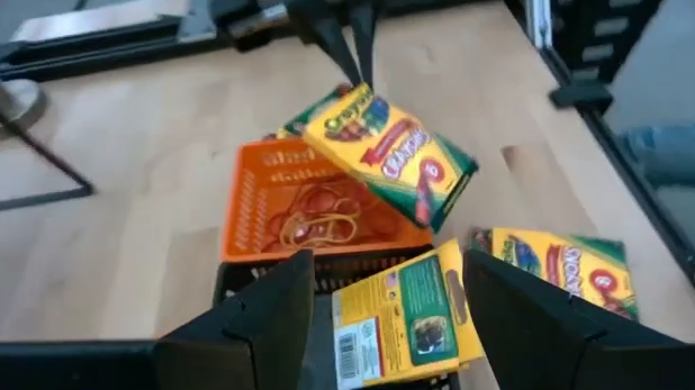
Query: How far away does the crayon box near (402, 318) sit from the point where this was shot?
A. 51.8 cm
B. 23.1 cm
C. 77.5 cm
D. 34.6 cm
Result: B
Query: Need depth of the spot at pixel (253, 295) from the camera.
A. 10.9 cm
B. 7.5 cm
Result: B
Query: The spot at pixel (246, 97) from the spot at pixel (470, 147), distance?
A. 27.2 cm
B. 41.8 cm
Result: A
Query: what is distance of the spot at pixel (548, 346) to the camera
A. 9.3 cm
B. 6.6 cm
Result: B
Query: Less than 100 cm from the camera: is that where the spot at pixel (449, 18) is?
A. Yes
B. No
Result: A
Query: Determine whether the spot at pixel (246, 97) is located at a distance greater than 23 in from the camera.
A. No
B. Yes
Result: A
